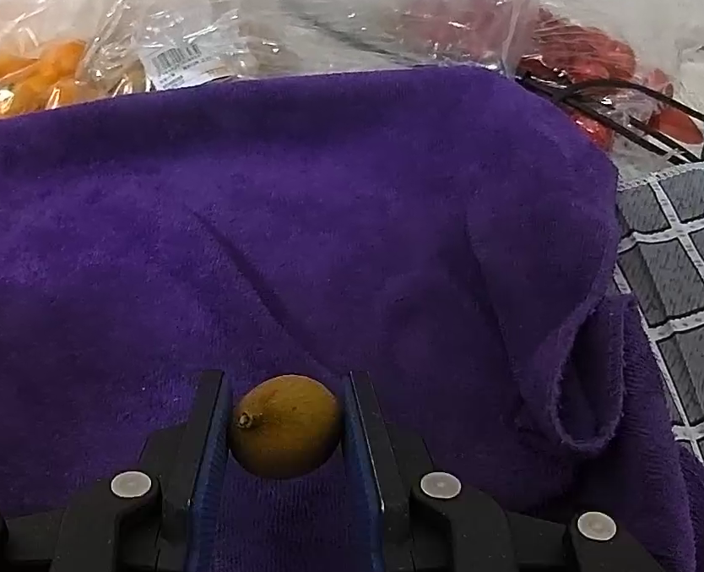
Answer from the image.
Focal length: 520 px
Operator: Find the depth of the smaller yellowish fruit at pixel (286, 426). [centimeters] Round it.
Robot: 11
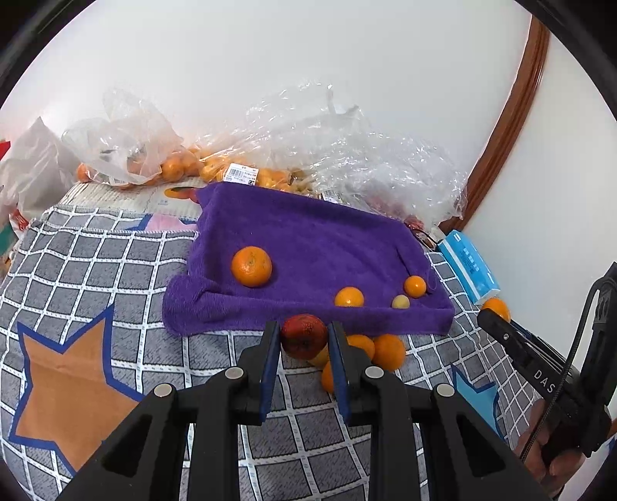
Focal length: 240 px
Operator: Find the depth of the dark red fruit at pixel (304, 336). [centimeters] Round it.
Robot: 11
